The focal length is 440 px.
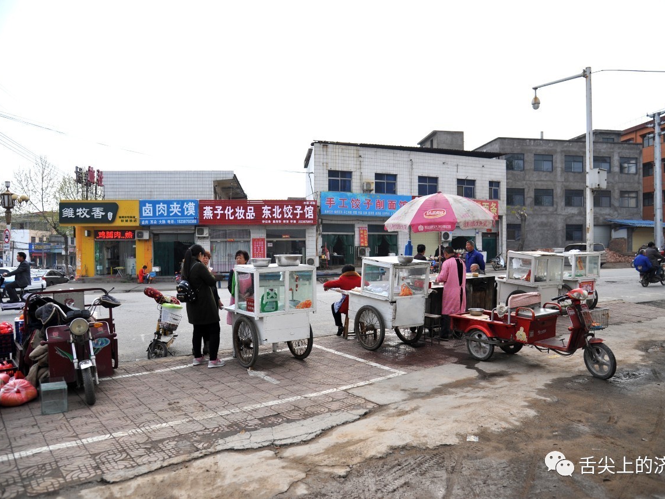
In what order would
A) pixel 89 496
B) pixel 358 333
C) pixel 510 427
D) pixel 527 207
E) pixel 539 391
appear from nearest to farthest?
pixel 89 496
pixel 510 427
pixel 539 391
pixel 358 333
pixel 527 207

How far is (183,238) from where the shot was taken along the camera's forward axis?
25.9m

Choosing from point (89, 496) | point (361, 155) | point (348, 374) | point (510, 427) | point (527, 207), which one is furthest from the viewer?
point (527, 207)

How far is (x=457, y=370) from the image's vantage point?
6.44 meters

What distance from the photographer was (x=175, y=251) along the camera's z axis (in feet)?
84.4

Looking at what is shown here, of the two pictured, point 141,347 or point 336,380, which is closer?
point 336,380

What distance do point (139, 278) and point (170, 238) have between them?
2.91 metres

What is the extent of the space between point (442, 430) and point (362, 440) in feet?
2.62

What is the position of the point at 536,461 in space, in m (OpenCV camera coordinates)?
(1.70, 1.75, 3.61)

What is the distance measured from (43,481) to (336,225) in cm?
2454

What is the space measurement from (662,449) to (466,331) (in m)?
3.52

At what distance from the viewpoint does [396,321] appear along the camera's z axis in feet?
23.8

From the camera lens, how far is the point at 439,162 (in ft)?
97.6

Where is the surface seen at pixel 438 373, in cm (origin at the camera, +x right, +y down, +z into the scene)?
(153, 179, 629)

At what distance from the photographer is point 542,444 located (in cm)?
390

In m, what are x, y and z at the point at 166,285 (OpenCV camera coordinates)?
(-8.56, 1.84, 22.79)

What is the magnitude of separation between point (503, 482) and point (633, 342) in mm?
6365

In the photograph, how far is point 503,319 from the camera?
6668mm

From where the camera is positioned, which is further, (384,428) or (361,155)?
(361,155)

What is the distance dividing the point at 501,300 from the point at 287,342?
526 cm

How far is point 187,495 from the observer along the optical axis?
3.25 m

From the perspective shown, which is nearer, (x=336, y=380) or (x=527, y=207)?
(x=336, y=380)

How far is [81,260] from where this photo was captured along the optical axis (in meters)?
24.9
